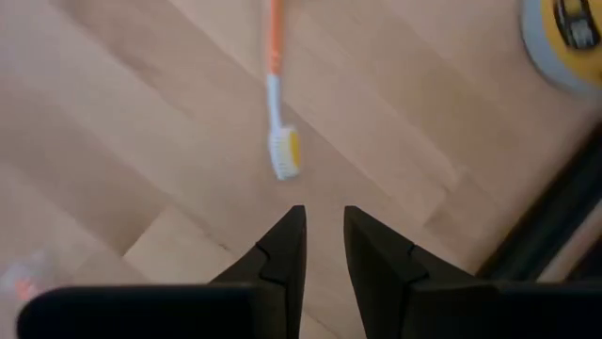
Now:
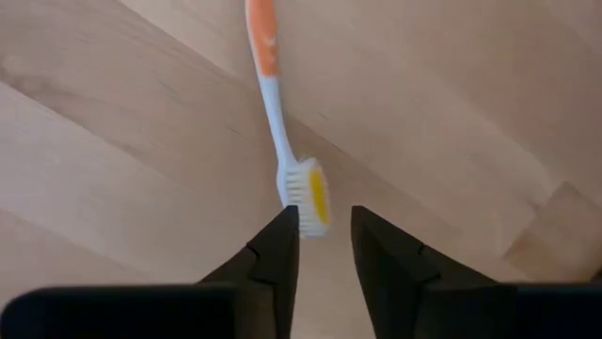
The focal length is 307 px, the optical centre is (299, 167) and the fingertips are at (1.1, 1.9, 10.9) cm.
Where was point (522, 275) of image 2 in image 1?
[439, 242]
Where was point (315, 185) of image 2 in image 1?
[292, 141]
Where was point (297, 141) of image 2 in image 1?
[286, 117]
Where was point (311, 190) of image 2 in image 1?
[290, 145]
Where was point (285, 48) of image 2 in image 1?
[287, 64]
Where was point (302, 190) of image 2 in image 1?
[283, 144]
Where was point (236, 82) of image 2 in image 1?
[252, 75]
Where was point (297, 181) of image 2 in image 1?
[281, 138]
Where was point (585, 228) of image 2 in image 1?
[483, 211]
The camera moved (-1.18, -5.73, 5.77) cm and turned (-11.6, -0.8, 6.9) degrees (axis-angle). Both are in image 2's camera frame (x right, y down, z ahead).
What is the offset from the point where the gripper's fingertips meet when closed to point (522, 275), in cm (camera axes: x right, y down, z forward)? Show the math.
In image 1: (439, 242)
Lens distortion: small
Corrected for the turn = (439, 242) rotated by (11.6, 0.8, -6.9) degrees = (445, 162)
Parallax in y = 162 − 275 = -113 px
Pixels from centre = 162 − 167 = -5 px
Depth = (focal length × move down − pixels from centre × move ahead) / parallax = (307 × (-5.73) − (-5) × 5.77) / (-113) = (-1759.11 − (-28.85)) / (-113) = -1730.26 / (-113) = 15.3 cm
Right of the camera ≈ 11.3 cm
Down from the camera ≈ 5.4 cm
From the fingertips = (right, down, depth) − fingertips = (11.3, 5.4, 15.3) − (1.1, 1.9, 10.9) = (10.2, 3.5, 4.4) cm
Between the fingers? no
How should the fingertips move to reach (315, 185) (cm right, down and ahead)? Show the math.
In image 1: (292, 141)
Lens distortion: small
Corrected for the turn = (292, 141) rotated by (11.6, 0.8, -6.9) degrees = (289, 77)
Parallax in y = 77 − 185 = -108 px
Pixels from centre = 77 − 167 = -90 px
Depth = (focal length × move down − pixels from centre × move ahead) / parallax = (307 × (-5.73) − (-90) × 5.77) / (-108) = (-1759.11 − (-519.3)) / (-108) = -1239.81 / (-108) = 11.5 cm
Right of the camera = (x − centre x) × depth / focal length = (315 − 299) × 11.5 / 307 = 0.6 cm
Down from the camera = (y − centre y) × depth / focal length = (185 − 167) × 11.5 / 307 = 0.7 cm
From the fingertips = (right, down, depth) − fingertips = (0.6, 0.7, 11.5) − (1.1, 1.9, 10.9) = (-0.5, -1.2, 0.6) cm
Between the fingers? maybe
